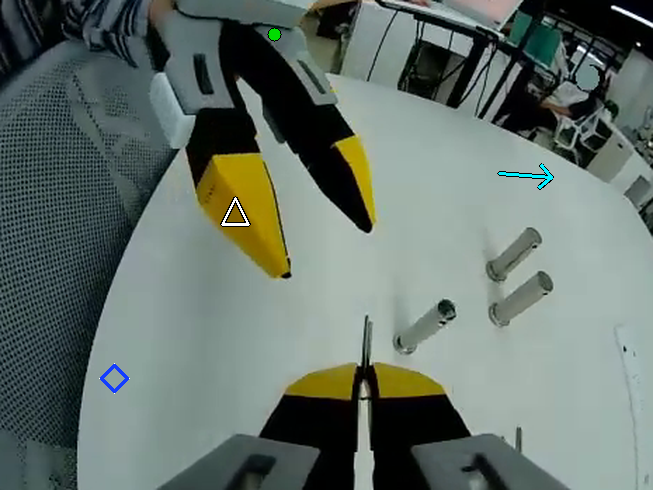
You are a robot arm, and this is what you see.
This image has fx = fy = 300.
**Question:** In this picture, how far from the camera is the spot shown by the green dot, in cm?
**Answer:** 13.2

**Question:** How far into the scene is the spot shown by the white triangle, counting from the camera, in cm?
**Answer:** 10.0

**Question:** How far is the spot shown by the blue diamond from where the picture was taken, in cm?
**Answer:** 14.5

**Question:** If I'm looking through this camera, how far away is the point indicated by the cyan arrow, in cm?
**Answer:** 43.5

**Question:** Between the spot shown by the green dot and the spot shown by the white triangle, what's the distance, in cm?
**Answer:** 10.8

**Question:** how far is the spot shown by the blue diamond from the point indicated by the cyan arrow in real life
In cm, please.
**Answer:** 67.2

